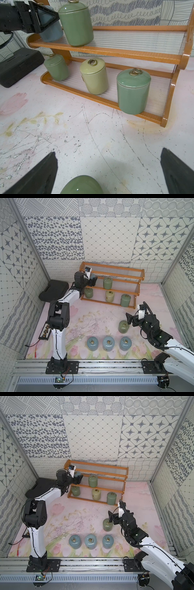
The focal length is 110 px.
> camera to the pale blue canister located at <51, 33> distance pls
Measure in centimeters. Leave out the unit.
36.4
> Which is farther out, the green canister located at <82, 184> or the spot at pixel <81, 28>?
spot at pixel <81, 28>
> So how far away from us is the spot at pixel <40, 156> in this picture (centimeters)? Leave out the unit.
30.4
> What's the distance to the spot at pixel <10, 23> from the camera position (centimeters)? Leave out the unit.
29.8
